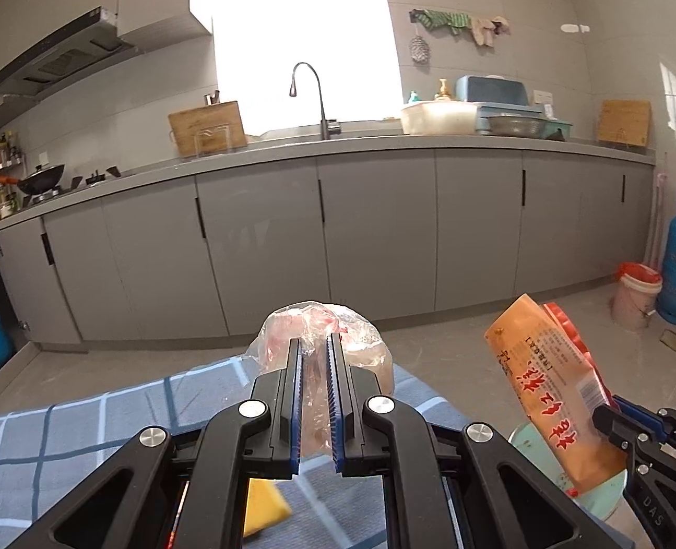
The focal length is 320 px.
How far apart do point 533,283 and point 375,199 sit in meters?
0.88

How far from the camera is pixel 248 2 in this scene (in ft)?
3.93

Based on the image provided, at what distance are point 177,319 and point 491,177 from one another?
4.523 ft

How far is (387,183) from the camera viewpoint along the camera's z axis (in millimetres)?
1085

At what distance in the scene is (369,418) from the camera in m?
0.07

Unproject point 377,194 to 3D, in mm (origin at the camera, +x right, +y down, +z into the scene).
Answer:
(141, -276, 1099)

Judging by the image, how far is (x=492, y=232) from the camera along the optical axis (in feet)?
3.92

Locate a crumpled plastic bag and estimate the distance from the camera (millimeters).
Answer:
(322, 335), 123 millimeters

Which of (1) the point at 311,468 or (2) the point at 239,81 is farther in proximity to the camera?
(2) the point at 239,81

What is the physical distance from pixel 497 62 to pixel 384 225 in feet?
4.38

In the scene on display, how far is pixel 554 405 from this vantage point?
178 millimetres

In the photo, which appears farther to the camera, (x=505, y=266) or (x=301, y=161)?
(x=505, y=266)

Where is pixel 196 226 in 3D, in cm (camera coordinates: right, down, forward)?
(-50.8, -17.3, 107.2)

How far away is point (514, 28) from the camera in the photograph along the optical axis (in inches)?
52.07

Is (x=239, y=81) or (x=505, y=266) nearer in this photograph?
(x=505, y=266)

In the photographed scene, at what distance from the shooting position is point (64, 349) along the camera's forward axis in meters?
1.21

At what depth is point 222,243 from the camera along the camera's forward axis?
1.11 metres

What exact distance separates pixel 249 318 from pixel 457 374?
815 millimetres
